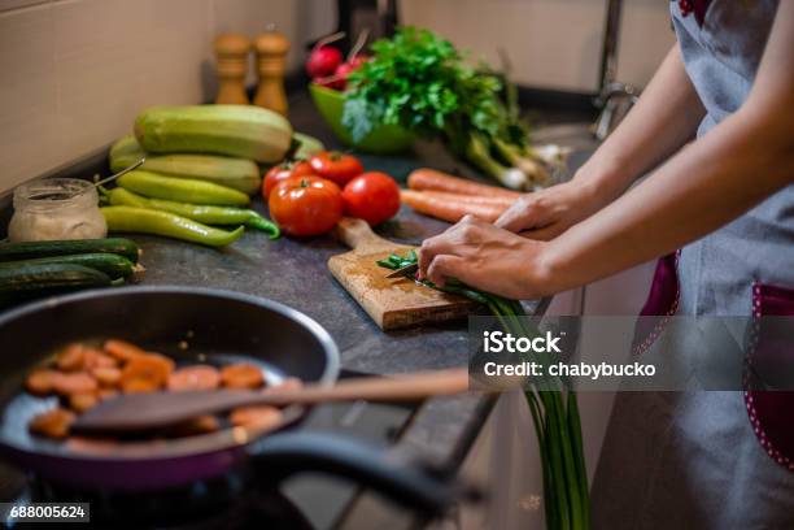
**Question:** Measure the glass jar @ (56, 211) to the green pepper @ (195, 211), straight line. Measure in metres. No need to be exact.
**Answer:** Approximately 0.16 metres.

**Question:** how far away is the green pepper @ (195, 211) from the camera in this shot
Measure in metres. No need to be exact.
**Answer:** Depth: 1.39 metres.

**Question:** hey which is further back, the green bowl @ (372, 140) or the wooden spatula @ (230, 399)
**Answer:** The green bowl, I'd say.

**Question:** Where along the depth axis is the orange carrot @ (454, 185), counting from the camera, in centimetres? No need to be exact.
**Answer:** Approximately 150 centimetres.

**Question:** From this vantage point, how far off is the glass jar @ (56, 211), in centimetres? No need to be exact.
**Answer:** Roughly 127 centimetres.

